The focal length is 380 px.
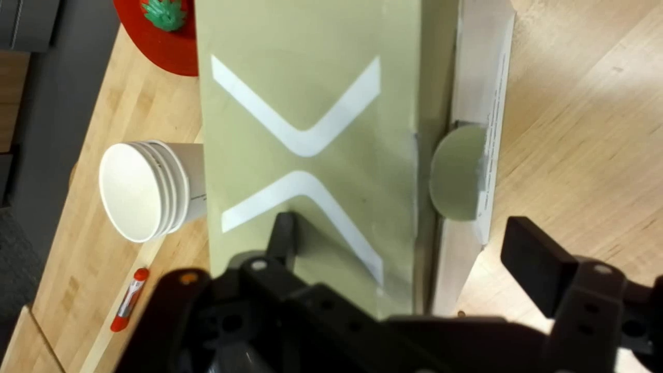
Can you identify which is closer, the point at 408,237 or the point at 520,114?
the point at 408,237

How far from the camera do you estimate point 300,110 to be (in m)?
0.14

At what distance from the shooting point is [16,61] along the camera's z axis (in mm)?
2372

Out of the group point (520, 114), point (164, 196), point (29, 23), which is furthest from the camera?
point (29, 23)

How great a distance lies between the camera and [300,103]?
14.1 cm

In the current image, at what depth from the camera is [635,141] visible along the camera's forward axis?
0.22 m

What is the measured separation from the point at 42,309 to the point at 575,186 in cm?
91.0

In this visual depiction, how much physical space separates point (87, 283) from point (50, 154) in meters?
2.49

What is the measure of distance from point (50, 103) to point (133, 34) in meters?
2.64

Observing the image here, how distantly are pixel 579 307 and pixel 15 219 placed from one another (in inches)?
156.72

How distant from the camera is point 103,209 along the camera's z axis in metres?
0.55

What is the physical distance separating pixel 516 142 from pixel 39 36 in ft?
9.70

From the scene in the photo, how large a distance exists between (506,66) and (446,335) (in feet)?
0.67

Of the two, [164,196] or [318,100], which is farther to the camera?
[164,196]

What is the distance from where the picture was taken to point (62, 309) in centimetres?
69.3

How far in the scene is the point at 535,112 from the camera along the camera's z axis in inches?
9.55

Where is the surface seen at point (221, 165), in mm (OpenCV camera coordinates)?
(-51, -10, 176)

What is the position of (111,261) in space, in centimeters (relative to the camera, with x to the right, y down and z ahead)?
(-32.9, 11.2, 56.6)

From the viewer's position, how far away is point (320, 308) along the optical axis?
8.8 cm

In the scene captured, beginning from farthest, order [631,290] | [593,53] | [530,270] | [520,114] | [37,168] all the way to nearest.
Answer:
[37,168] → [520,114] → [593,53] → [530,270] → [631,290]

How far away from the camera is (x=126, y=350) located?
81 millimetres

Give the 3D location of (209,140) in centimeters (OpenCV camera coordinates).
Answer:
(-5.8, -2.2, 17.9)

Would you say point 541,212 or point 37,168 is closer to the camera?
point 541,212
